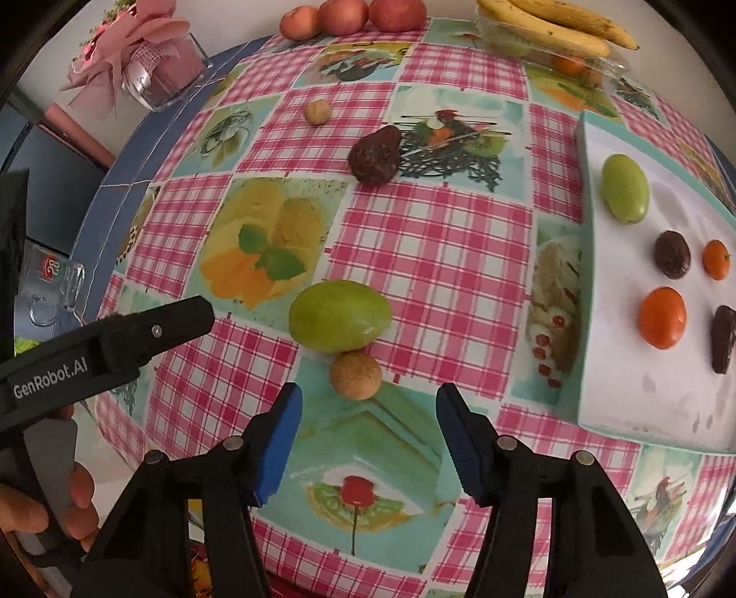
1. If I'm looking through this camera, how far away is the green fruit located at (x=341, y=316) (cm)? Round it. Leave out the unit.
13
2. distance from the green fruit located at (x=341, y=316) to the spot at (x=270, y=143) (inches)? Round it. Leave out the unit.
8
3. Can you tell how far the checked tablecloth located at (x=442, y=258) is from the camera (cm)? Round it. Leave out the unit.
16
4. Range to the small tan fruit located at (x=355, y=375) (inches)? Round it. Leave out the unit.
5
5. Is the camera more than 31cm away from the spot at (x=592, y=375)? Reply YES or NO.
NO
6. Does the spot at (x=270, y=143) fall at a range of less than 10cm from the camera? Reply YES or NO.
NO
